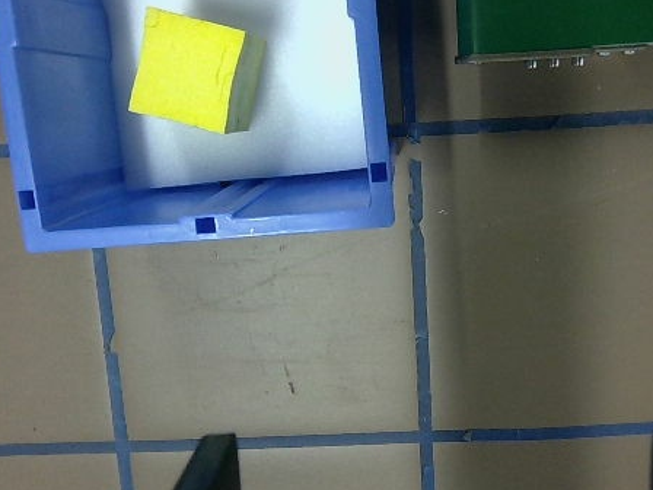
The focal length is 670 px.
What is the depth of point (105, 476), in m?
0.54
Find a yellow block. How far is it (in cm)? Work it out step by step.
Location: (194, 76)
Opposite edges: (140, 59), (255, 87)
Span in pixels = sqrt((255 - 140)^2 + (87 - 59)^2) = 118 px
True span: about 7.2 cm
Distance = focal length * true span / span in pixels = 670 * 7.2 / 118 = 40.9 cm
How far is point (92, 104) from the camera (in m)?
0.43
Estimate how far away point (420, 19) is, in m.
0.48
